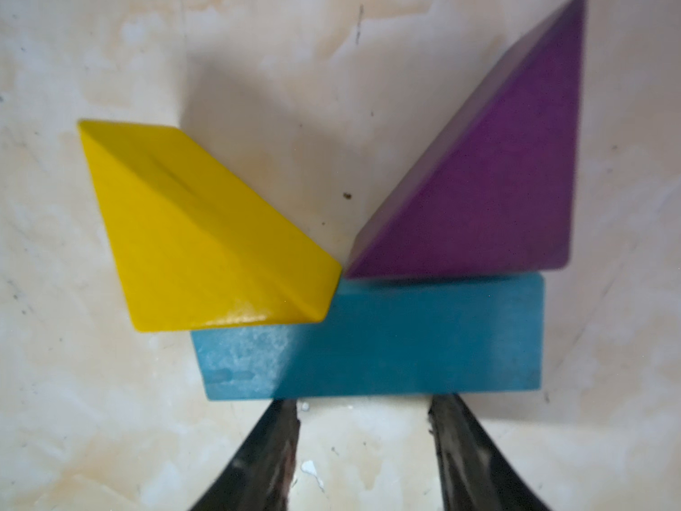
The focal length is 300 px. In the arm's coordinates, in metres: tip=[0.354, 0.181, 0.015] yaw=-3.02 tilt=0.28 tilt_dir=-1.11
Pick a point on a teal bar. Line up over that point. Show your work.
Teal bar: pixel (392, 344)
Where the gripper would land: (369, 397)
Offset right in the image ≈ 0.006 m
Offset up in the image ≈ 0.028 m
Image right, in the arm's axes = (cos(yaw), sin(yaw)) = (cos(-3.02), sin(-3.02)) = (-0.993, -0.121)
Image up, in the arm's axes = (-sin(yaw), cos(yaw)) = (0.121, -0.993)
Move = offset right · image right + offset up · image up = 0.006 · (-0.993, -0.121) + 0.028 · (0.121, -0.993) = (-0.003, -0.029) m
Goal = tip + move = (0.354, 0.181) + (-0.003, -0.029) = (0.351, 0.152) m
Distance to move = √((-0.003)² + (-0.029)²) = 0.029 m
Lined up before moving (within 0.02 m)? 0.029 ≥ 0.02, so no
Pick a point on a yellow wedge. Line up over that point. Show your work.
Yellow wedge: pixel (203, 236)
Where the gripper would land: (369, 397)
Offset right in the image ≈ -0.030 m
Offset up in the image ≈ 0.056 m
Image right, in the arm's axes = (cos(yaw), sin(yaw)) = (cos(-3.02), sin(-3.02)) = (-0.993, -0.121)
Image up, in the arm's axes = (-sin(yaw), cos(yaw)) = (0.121, -0.993)
Move = offset right · image right + offset up · image up = -0.030 · (-0.993, -0.121) + 0.056 · (0.121, -0.993) = (0.037, -0.052) m
Goal = tip + move = (0.354, 0.181) + (0.037, -0.052) = (0.391, 0.129) m
Distance to move = √(0.037² + (-0.052)²) = 0.064 m
Lined up before moving (within 0.02 m)? 0.064 ≥ 0.02, so no
